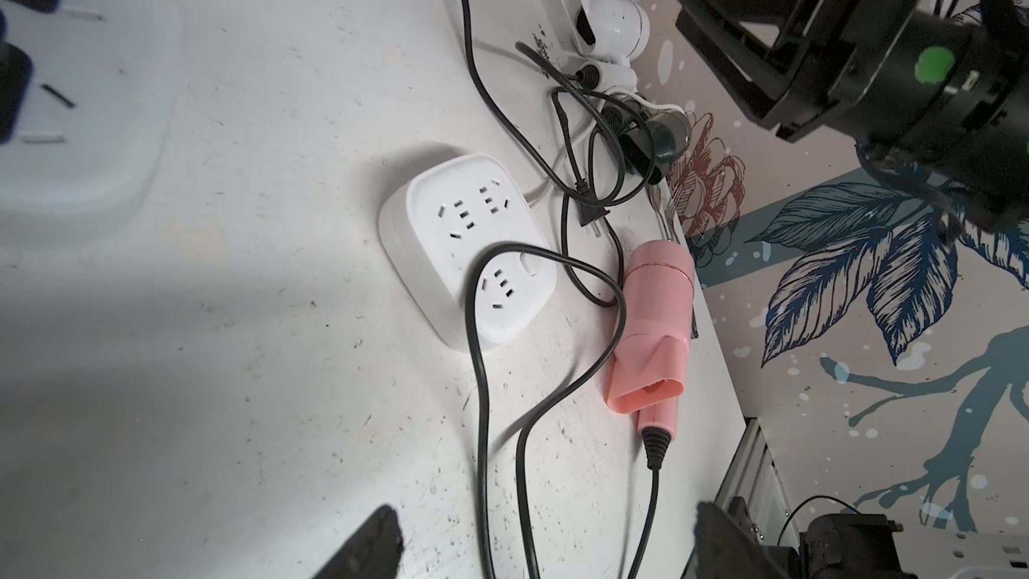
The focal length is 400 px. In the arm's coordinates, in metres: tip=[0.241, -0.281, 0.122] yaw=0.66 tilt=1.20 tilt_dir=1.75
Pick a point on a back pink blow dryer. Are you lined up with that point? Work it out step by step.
Back pink blow dryer: at (650, 354)
Going straight down, the gripper lands at: (332, 524)
Error right in the image ≈ 0.196 m
Error up in the image ≈ 0.110 m
Image right, in the arm's axes = (cos(yaw), sin(yaw)) = (cos(0.66), sin(0.66)) = (0.790, 0.613)
Image up, in the arm's axes = (-sin(yaw), cos(yaw)) = (-0.613, 0.790)
Move = error right · image right + error up · image up = 0.196 · (0.790, 0.613) + 0.110 · (-0.613, 0.790) = (0.087, 0.207) m
Target = tip + move = (0.241, -0.281) + (0.087, 0.207) = (0.328, -0.074) m
Length of the move = √(0.087² + 0.207²) = 0.225 m
Lined up (within 0.02 m)? 0.225 ≥ 0.02, so no
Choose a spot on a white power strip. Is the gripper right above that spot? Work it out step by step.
White power strip: at (458, 209)
Going straight down, the gripper lands at: (332, 524)
Error right in the image ≈ 0.016 m
Error up in the image ≈ 0.141 m
Image right, in the arm's axes = (cos(yaw), sin(yaw)) = (cos(0.66), sin(0.66)) = (0.790, 0.613)
Image up, in the arm's axes = (-sin(yaw), cos(yaw)) = (-0.613, 0.790)
Move = error right · image right + error up · image up = 0.016 · (0.790, 0.613) + 0.141 · (-0.613, 0.790) = (-0.074, 0.121) m
Target = tip + move = (0.241, -0.281) + (-0.074, 0.121) = (0.167, -0.160) m
Length of the move = √((-0.074)² + 0.121²) = 0.142 m
Lined up (within 0.02 m)? 0.142 ≥ 0.02, so no
